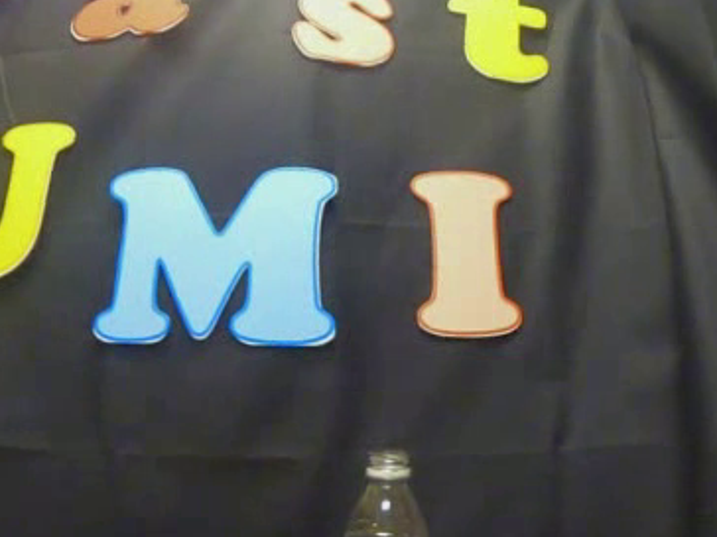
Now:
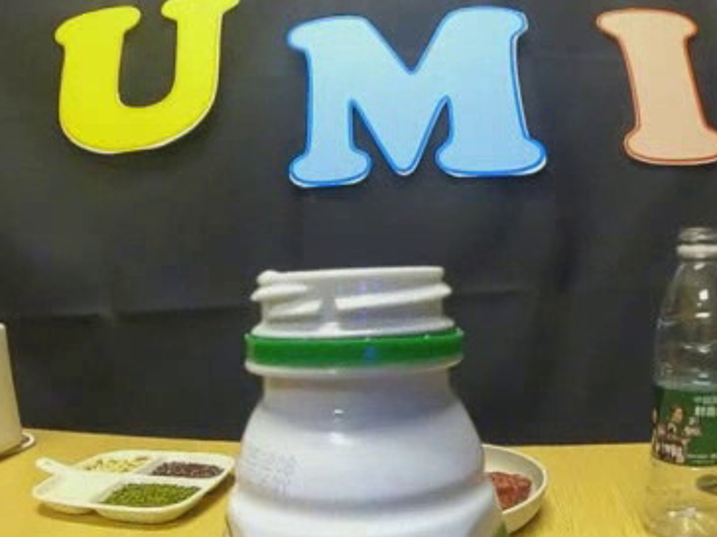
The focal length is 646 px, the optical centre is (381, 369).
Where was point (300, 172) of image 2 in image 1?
[103, 327]
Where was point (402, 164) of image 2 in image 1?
[198, 328]
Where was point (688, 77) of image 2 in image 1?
[492, 245]
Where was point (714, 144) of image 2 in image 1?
[506, 316]
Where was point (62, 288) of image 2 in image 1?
out of view
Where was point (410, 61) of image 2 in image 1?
[219, 222]
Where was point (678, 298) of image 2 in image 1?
[364, 513]
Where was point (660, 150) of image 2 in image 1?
[451, 323]
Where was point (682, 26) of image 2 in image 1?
[496, 189]
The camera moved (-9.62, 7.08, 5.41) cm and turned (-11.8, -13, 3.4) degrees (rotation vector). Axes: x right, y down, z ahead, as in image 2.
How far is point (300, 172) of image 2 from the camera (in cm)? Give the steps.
Same point in image 1: (103, 327)
Lens distortion: too large to triangulate
Estimated depth: about 83.6 cm
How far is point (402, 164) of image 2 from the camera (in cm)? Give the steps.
Same point in image 1: (198, 328)
Lens distortion: too large to triangulate
Estimated depth: about 81.9 cm
